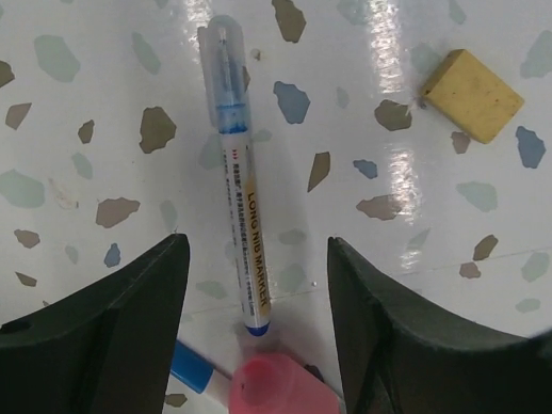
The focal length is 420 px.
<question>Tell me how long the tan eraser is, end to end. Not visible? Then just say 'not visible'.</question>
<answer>The maximum extent of the tan eraser is roughly 0.034 metres.</answer>
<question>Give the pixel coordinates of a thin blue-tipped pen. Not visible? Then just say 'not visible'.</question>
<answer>column 237, row 193</answer>
